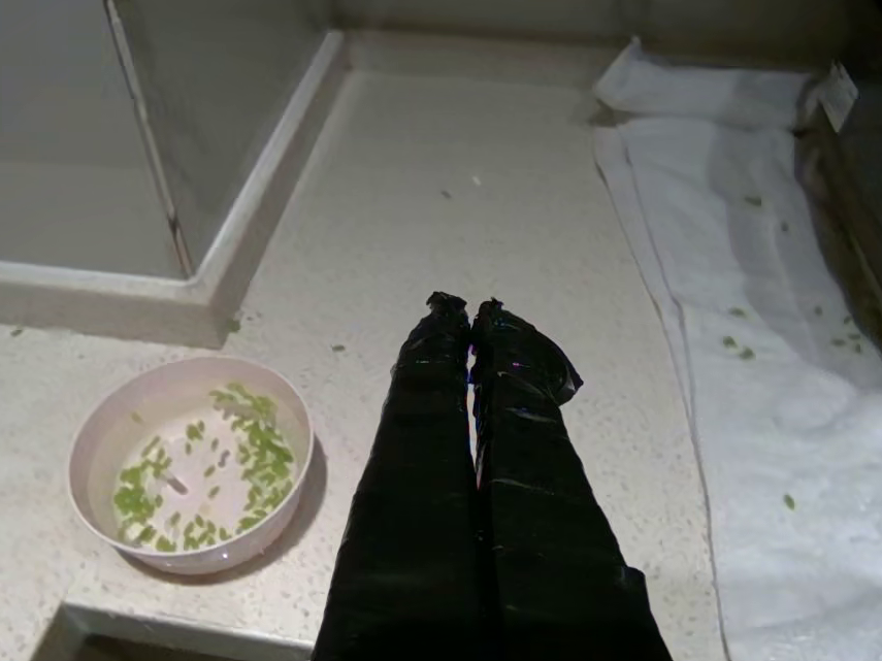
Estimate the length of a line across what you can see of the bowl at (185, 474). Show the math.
Actual size ≈ 11.8 cm
Opposite edges: (158, 568), (220, 357)
Size in the image = √((220 − 158)² + (568 − 357)²) = 220 px
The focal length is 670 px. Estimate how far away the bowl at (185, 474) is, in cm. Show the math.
Distance = focal length × actual size / size in the image = 670 × 11.8 / 220 = 35.9 cm
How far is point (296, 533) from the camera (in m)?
0.353
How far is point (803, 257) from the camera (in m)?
0.491
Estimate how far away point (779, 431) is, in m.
0.392
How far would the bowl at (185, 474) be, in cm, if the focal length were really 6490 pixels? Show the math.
Distance = focal length × actual size / size in the image = 6490 × 11.8 / 220 = 348.1 cm
